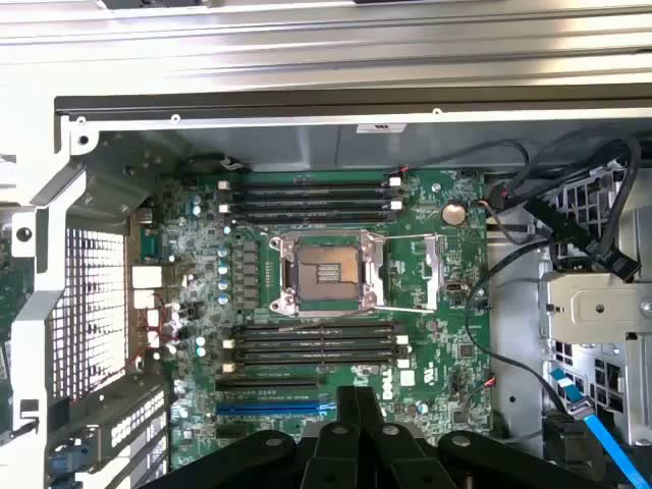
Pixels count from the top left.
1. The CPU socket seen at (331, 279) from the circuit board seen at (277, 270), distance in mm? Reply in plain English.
roughly 49 mm
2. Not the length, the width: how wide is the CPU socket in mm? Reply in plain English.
88 mm, roughly.
